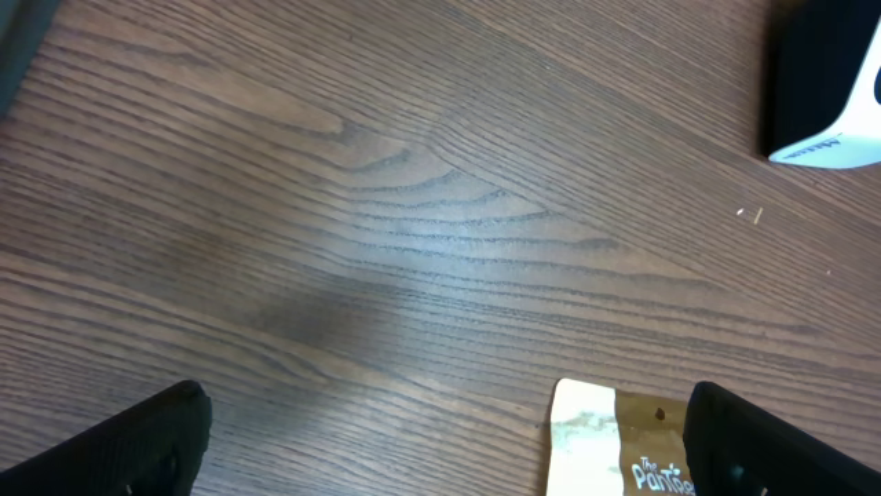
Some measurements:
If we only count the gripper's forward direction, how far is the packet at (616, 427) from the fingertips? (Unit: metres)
0.132 m.
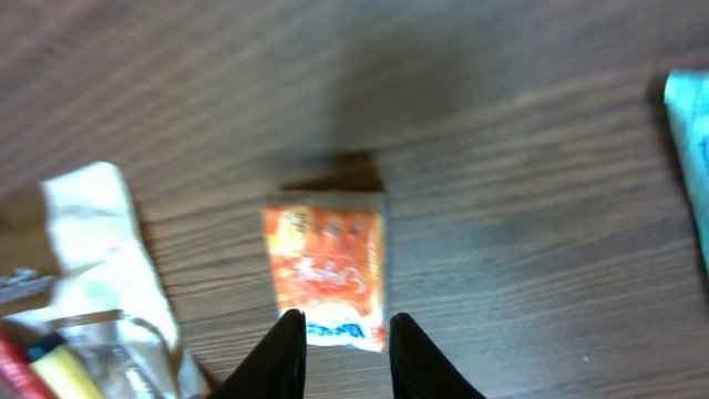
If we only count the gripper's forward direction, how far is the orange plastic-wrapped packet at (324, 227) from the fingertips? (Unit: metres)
0.061 m.
